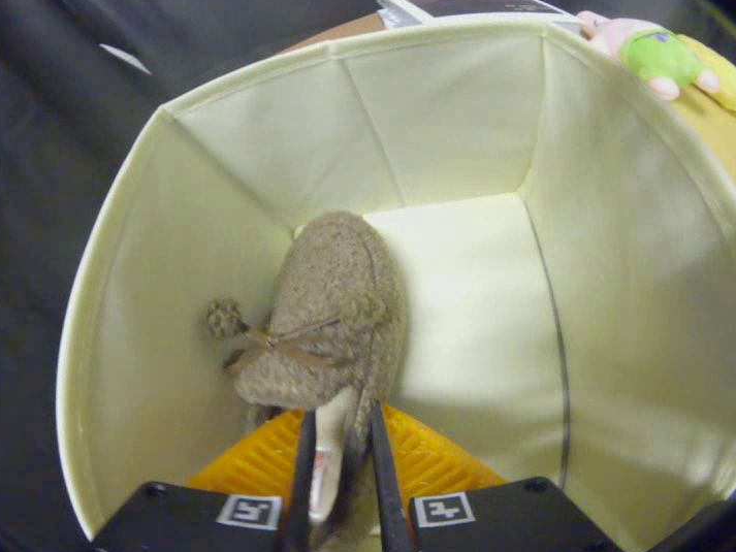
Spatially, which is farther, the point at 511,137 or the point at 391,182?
the point at 391,182

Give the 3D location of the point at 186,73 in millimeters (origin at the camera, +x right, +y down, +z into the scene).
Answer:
(-410, -542, 561)

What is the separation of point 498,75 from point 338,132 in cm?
8.7

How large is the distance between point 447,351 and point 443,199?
0.113 metres

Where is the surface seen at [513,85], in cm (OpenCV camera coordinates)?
(7.0, -10.2, 12.3)

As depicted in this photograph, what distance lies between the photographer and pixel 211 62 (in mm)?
551

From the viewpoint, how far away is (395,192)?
21.1 cm

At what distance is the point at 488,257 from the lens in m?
0.204

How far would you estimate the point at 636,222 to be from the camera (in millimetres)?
90

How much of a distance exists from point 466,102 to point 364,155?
6.5cm

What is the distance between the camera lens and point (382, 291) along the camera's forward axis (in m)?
0.164

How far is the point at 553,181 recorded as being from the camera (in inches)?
6.05

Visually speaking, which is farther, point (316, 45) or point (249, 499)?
point (316, 45)

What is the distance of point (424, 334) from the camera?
20.7cm

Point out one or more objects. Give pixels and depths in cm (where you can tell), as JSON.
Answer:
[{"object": "open cream storage box", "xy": [639, 288]}, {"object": "brown fuzzy shoe", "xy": [328, 307]}, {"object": "box floor", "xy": [484, 307], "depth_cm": 19.9}]

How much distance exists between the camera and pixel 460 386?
7.61 inches

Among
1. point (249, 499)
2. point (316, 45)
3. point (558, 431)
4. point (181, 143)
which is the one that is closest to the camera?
point (249, 499)

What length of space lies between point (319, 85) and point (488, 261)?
0.493 feet
